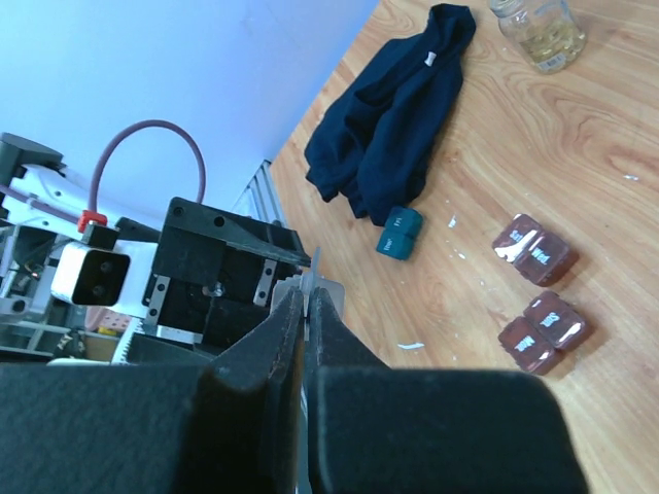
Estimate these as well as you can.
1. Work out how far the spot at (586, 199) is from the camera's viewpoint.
Approx. 32.5 cm.
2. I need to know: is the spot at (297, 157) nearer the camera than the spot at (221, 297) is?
No.
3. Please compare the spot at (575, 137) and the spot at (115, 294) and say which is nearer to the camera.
The spot at (115, 294).
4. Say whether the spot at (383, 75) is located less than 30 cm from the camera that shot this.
No.
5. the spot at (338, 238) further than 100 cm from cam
No.
